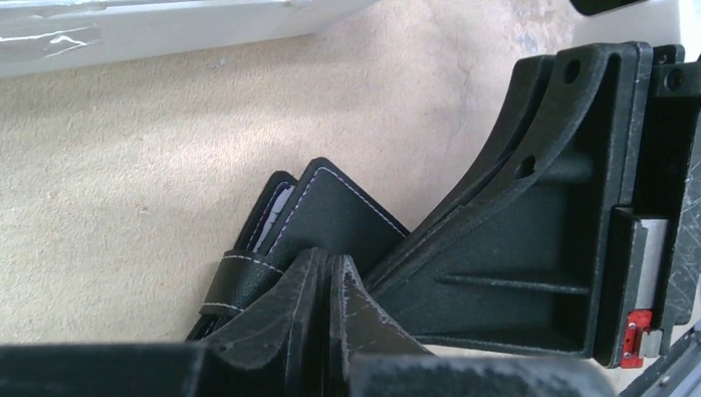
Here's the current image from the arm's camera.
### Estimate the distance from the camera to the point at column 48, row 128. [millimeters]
125 millimetres

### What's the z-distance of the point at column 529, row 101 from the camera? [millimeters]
150 millimetres

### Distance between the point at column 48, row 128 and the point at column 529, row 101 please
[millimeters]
154 millimetres

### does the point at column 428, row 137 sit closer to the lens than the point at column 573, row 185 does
No

